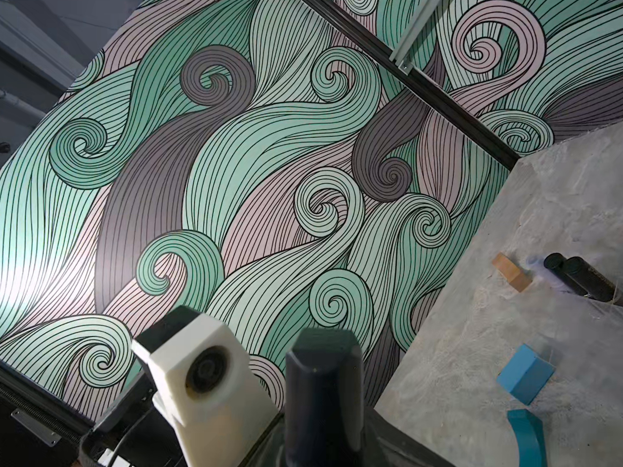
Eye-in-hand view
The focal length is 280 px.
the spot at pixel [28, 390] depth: 60.2 cm
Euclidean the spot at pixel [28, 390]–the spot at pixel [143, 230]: 36.6 cm
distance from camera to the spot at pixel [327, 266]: 66.7 cm
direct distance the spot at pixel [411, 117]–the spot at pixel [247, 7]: 46.5 cm
